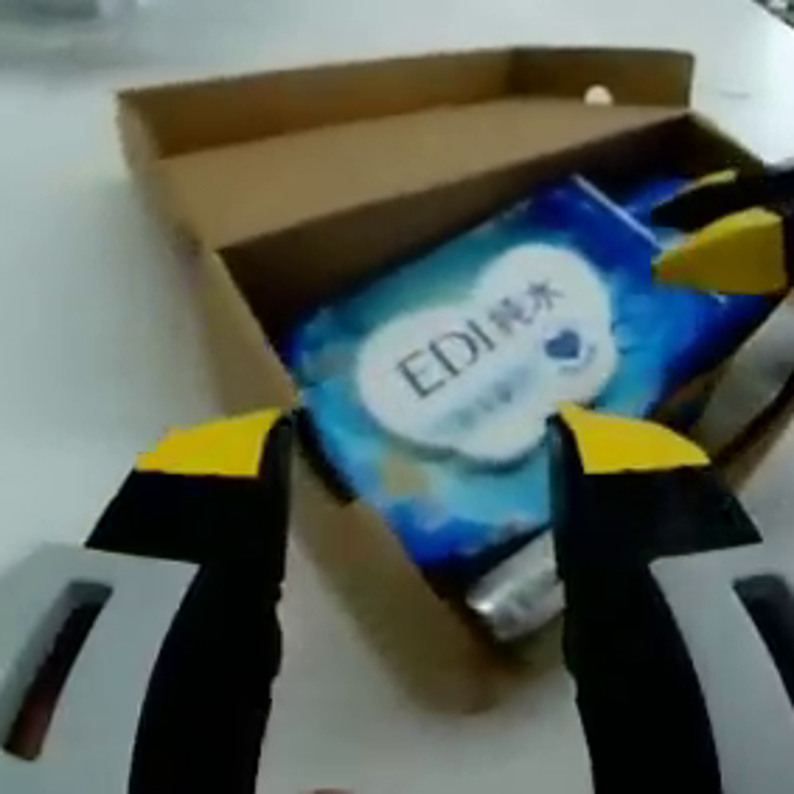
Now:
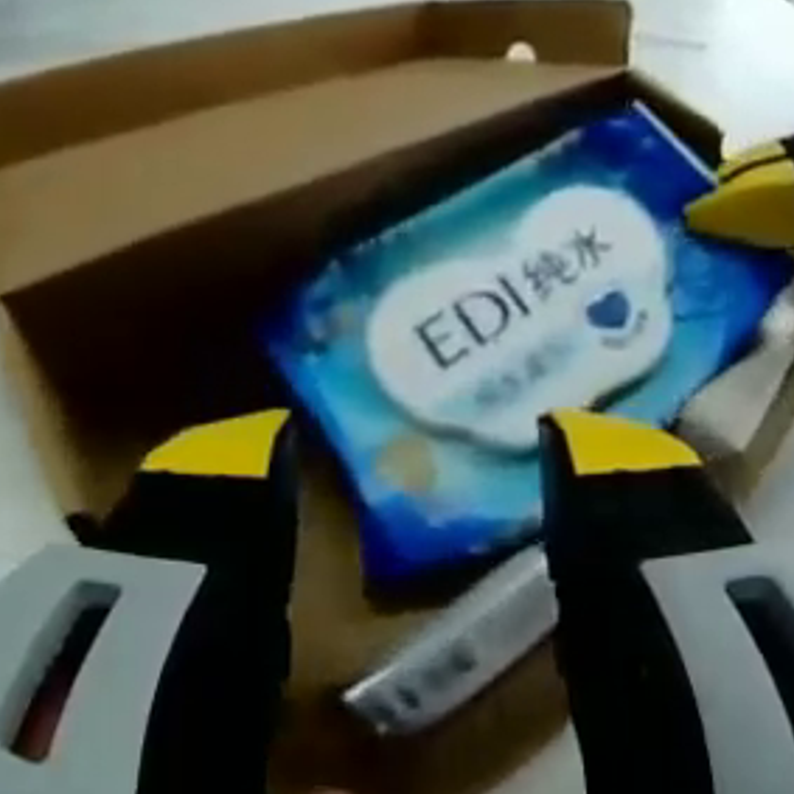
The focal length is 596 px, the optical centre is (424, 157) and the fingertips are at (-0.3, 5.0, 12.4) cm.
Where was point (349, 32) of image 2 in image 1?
[454, 69]
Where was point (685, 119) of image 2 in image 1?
[739, 153]
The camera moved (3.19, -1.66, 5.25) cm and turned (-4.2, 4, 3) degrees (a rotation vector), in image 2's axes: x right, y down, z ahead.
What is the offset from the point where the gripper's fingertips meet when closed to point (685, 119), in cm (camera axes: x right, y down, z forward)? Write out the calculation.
Same point in image 1: (739, 153)
Lens distortion: noticeable, but triangulation still works here
Corrected for the turn = (739, 153) rotated by (4.2, -4, -3) degrees = (687, 95)
Parallax in y = 95 - 119 = -24 px
Pixels from centre = 95 - 157 = -62 px
Depth = (focal length * move down - pixels from centre * move ahead) / parallax = (596 * (-1.66) - (-62) * 5.25) / (-24) = (-989.36 - (-325.5)) / (-24) = -663.86 / (-24) = 27.7 cm
Right of the camera ~ 13.0 cm
Down from the camera ~ -1.9 cm
From the fingertips = (right, down, depth) - fingertips = (13.0, -1.9, 27.7) - (-0.3, 5.0, 12.4) = (13.3, -6.9, 15.3) cm
Would the fingertips close on that exact spot? no
